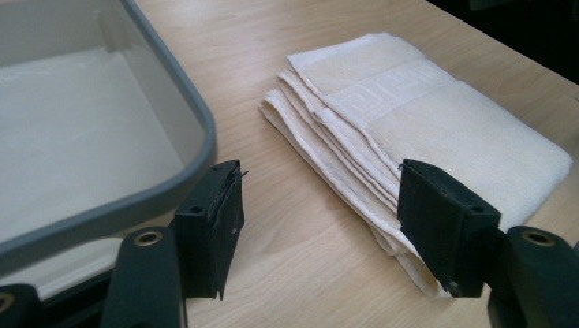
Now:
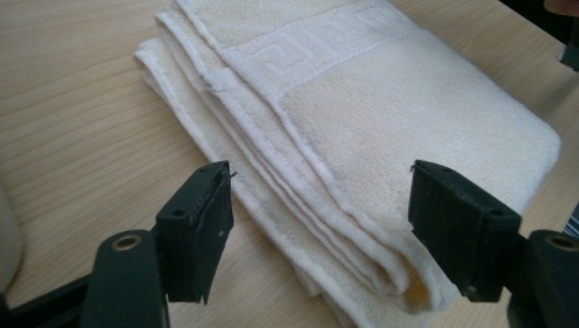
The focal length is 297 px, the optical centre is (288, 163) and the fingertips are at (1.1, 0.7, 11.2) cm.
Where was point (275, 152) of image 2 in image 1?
[364, 160]
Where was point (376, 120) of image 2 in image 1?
[430, 141]
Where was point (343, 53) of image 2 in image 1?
[403, 98]
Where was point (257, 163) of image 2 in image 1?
[352, 167]
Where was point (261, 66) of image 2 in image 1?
[349, 106]
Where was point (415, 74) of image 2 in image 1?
[455, 111]
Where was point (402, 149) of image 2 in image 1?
[449, 160]
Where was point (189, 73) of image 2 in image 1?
[301, 111]
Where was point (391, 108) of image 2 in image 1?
[439, 134]
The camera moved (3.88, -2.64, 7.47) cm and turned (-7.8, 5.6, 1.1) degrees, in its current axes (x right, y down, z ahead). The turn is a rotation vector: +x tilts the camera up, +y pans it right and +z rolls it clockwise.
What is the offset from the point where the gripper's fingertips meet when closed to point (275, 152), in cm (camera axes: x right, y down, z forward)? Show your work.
In image 1: (364, 160)
Lens distortion: small
Without the rotation = (364, 160) rotated by (7.8, -5.6, -1.1) degrees = (334, 119)
Parallax in x = 334 - 275 = 59 px
Pixels from centre = 334 - 288 = 46 px
Depth = (focal length · move right - pixels from centre · move ahead) / parallax = (297 · 3.88 - 46 · 7.47) / 59 = (1152.36 - 343.62) / 59 = 808.74 / 59 = 13.7 cm
Right of the camera = (x - centre x) · depth / focal length = (275 - 288) · 13.7 / 297 = -0.6 cm
Down from the camera = (y - centre y) · depth / focal length = (152 - 163) · 13.7 / 297 = -0.5 cm
From the fingertips = (right, down, depth) - fingertips = (-0.6, -0.5, 13.7) - (1.1, 0.7, 11.2) = (-1.7, -1.2, 2.5) cm
If I closed now, would that point be between the fingertips? no
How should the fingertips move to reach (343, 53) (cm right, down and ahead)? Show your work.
In image 1: (403, 98)
Lens distortion: small
Without the rotation = (403, 98) rotated by (7.8, -5.6, -1.1) degrees = (373, 55)
Parallax in x = 373 - 343 = 30 px
Pixels from centre = 373 - 288 = 85 px
Depth = (focal length · move right - pixels from centre · move ahead) / parallax = (297 · 3.88 - 85 · 7.47) / 30 = (1152.36 - 634.95) / 30 = 517.41 / 30 = 17.2 cm
Right of the camera = (x - centre x) · depth / focal length = (343 - 288) · 17.2 / 297 = 3.2 cm
Down from the camera = (y - centre y) · depth / focal length = (53 - 163) · 17.2 / 297 = -6.4 cm
From the fingertips = (right, down, depth) - fingertips = (3.2, -6.4, 17.2) - (1.1, 0.7, 11.2) = (2.1, -7.1, 6.0) cm
If I closed now, would that point be between the fingertips? no
